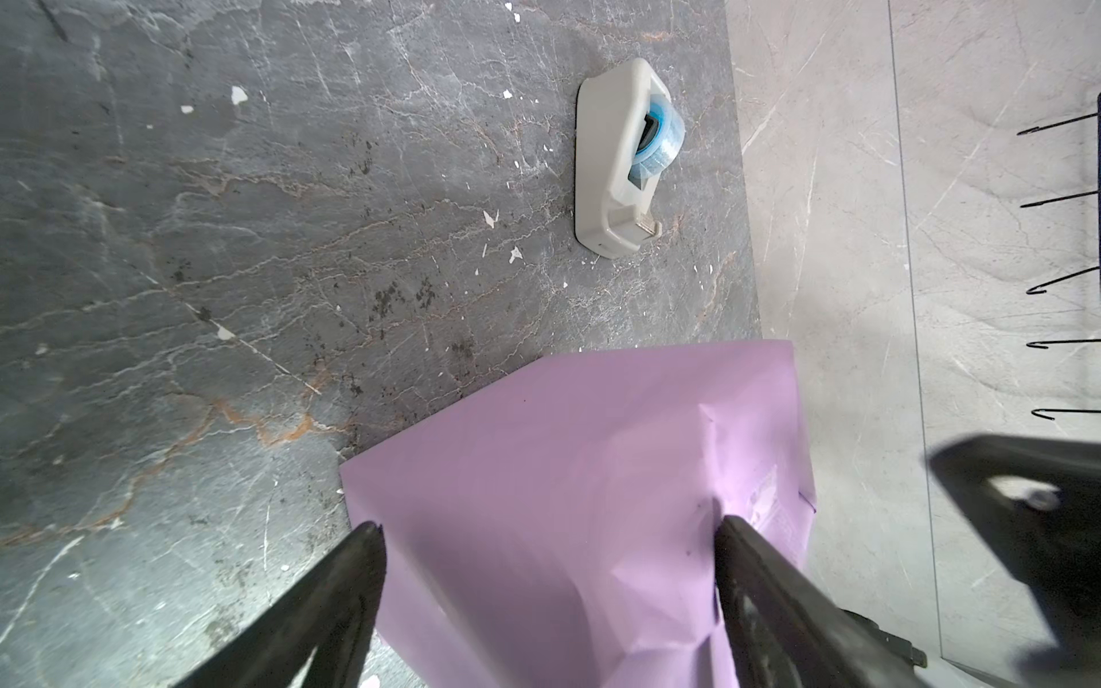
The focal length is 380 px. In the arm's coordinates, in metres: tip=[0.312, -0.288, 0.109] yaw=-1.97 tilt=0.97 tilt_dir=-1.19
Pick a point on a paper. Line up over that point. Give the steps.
Paper: at (566, 454)
Where the gripper would land: (546, 547)
Offset right in the image ~ 0.006 m
Offset up in the image ~ 0.020 m
Image right, in the arm's axes = (cos(yaw), sin(yaw)) = (cos(-1.97), sin(-1.97)) = (-0.389, -0.921)
Image up, in the arm's axes = (-sin(yaw), cos(yaw)) = (0.921, -0.389)
Move = offset right * image right + offset up * image up = 0.006 * (-0.389, -0.921) + 0.020 * (0.921, -0.389) = (0.016, -0.013) m
New position = tip + move = (0.312, -0.288) + (0.016, -0.013) = (0.328, -0.301) m
Length of the move = sqrt(0.016**2 + (-0.013)**2) = 0.021 m
Already lined up (within 0.02 m)? 0.021 >= 0.02, so no
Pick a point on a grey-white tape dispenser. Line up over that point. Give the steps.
Grey-white tape dispenser: at (626, 162)
Where the gripper would land: (546, 547)
Offset right in the image ~ 0.135 m
Offset up in the image ~ 0.175 m
Image right, in the arm's axes = (cos(yaw), sin(yaw)) = (cos(-1.97), sin(-1.97)) = (-0.389, -0.921)
Image up, in the arm's axes = (-sin(yaw), cos(yaw)) = (0.921, -0.389)
Move = offset right * image right + offset up * image up = 0.135 * (-0.389, -0.921) + 0.175 * (0.921, -0.389) = (0.109, -0.192) m
New position = tip + move = (0.312, -0.288) + (0.109, -0.192) = (0.421, -0.480) m
Length of the move = sqrt(0.109**2 + (-0.192)**2) = 0.221 m
Already lined up (within 0.02 m)? 0.221 >= 0.02, so no
